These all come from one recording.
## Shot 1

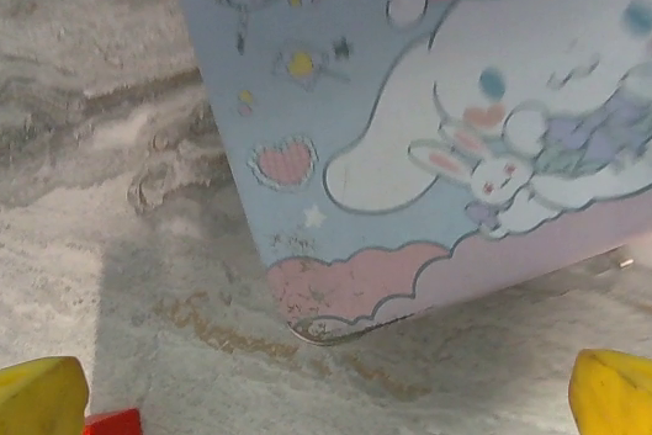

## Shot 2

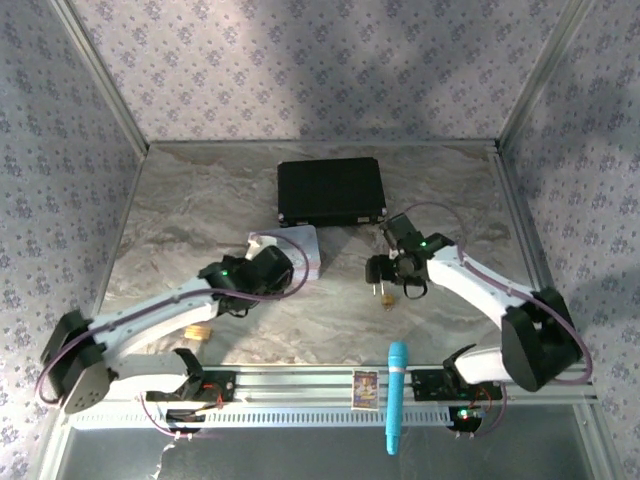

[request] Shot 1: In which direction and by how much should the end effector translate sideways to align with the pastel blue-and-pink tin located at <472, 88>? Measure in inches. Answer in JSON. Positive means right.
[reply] {"right_in": 1.4}
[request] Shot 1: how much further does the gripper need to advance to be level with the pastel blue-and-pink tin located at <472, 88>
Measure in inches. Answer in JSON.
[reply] {"result_in": 2.0}
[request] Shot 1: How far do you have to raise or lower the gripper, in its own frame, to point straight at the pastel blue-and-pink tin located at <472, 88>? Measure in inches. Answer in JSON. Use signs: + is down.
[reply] {"down_in": -1.8}
